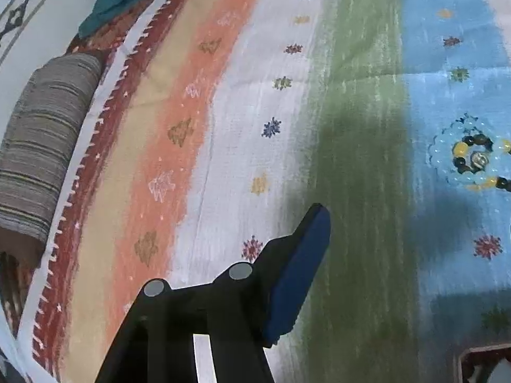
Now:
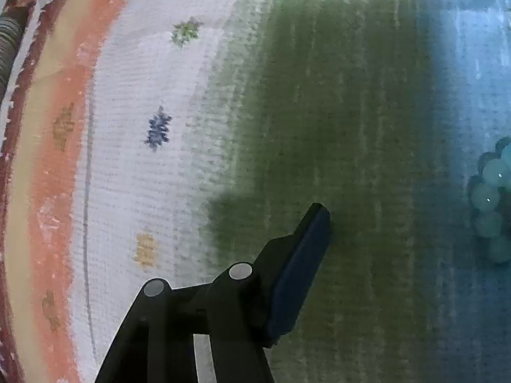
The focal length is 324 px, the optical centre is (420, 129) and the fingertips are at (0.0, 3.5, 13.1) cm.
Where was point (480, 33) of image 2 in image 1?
[435, 83]
